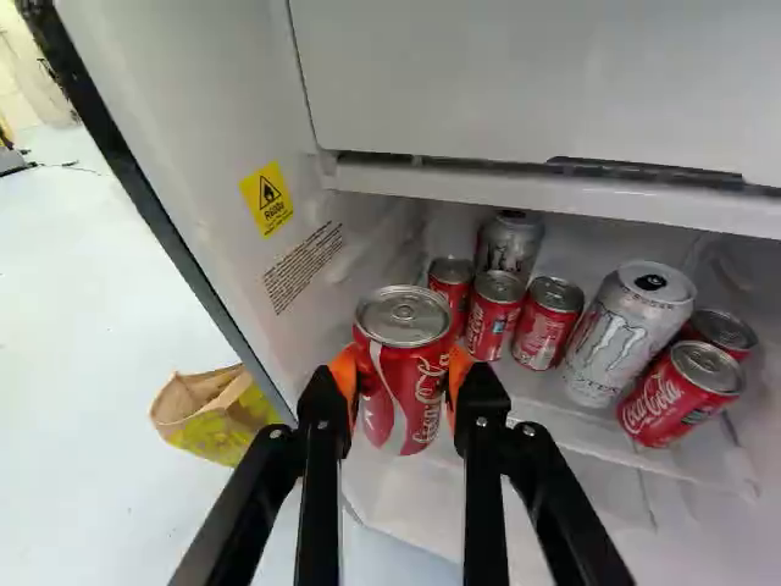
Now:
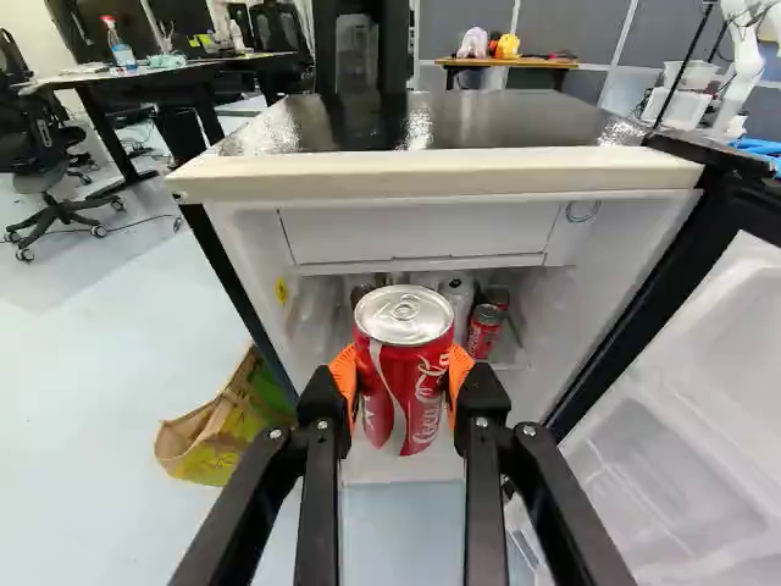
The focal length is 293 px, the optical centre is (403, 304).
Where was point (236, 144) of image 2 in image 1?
out of view
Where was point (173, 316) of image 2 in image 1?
hidden
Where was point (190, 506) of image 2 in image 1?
[200, 470]
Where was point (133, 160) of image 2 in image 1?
hidden
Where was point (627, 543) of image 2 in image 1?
out of view
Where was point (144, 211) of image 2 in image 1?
hidden
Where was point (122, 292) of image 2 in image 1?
hidden
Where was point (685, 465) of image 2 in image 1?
out of view
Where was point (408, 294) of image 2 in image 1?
moved
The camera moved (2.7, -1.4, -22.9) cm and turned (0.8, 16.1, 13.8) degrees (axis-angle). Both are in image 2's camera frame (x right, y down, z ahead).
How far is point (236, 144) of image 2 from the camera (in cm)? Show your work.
In image 1: out of view, so can't triangulate
Estimated depth ≈ 28.5 cm
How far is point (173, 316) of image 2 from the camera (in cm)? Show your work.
In image 1: hidden, so can't triangulate
Estimated depth ≈ 124.5 cm
